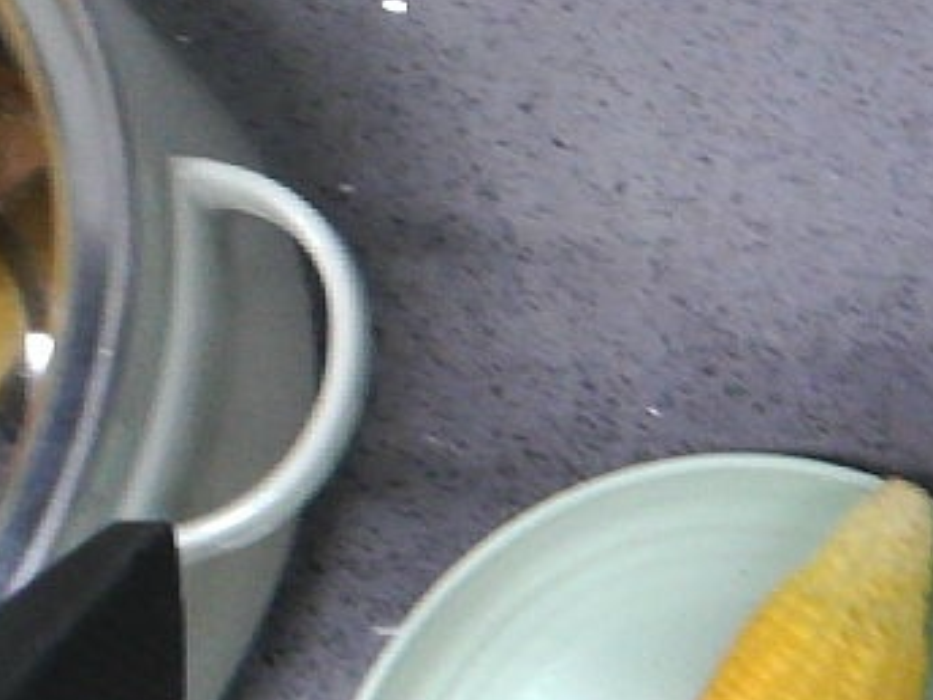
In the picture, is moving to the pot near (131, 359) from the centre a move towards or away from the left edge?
towards
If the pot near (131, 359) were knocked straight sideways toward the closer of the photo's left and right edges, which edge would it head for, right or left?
left
